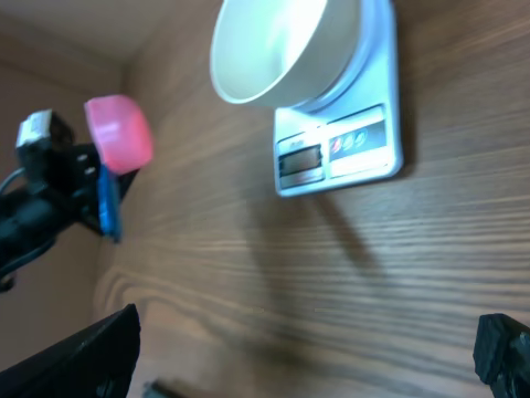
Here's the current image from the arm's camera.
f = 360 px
<question>Quick one: is the pink scoop at (116, 119) leftward of the tool tip? Answer yes or no.</question>
<answer>yes</answer>
<question>Along the tool's pointing axis, how far past the tip is the scale at (337, 132)?</question>
<answer>approximately 264 millimetres</answer>
<question>State the lateral offset of the scale at (337, 132) with respect to the gripper tips.</question>
<answer>21 millimetres to the right</answer>
<question>What's the depth to the pink scoop at (116, 119)?</question>
<answer>approximately 319 millimetres</answer>
